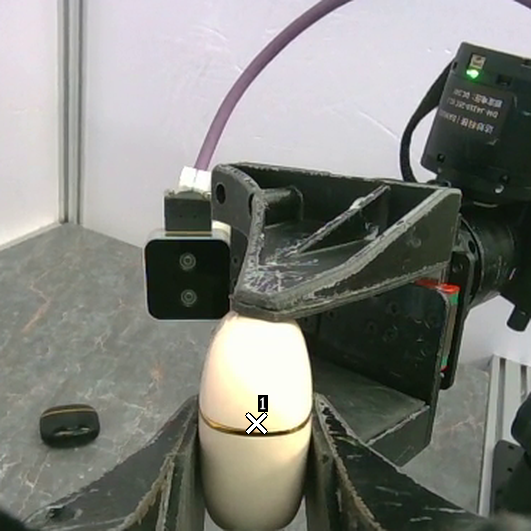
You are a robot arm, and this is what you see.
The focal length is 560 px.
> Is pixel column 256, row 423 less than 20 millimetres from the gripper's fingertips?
No.
